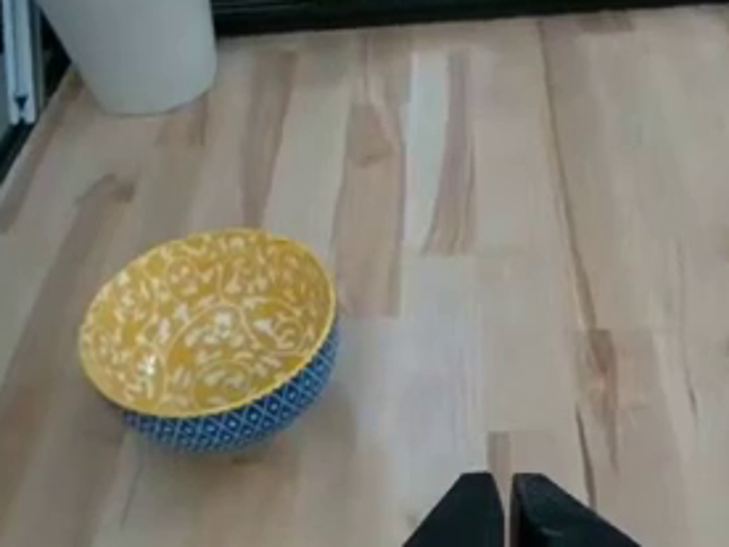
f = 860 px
Q: The bowl — how wide is it in reality?
A: I'd estimate 4.7 in.
Q: How far off is the bowl from whoever took this picture?
A: About 17.8 in.
